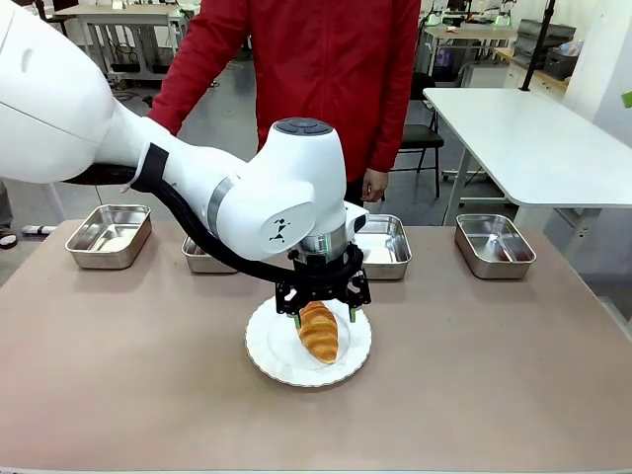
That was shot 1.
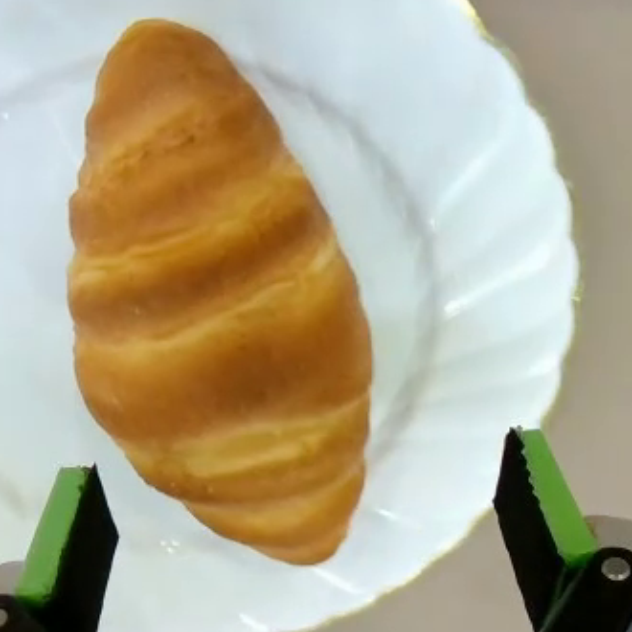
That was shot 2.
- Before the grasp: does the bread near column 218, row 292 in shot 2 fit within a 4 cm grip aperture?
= nope
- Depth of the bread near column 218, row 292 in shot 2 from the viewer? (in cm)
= 13.7
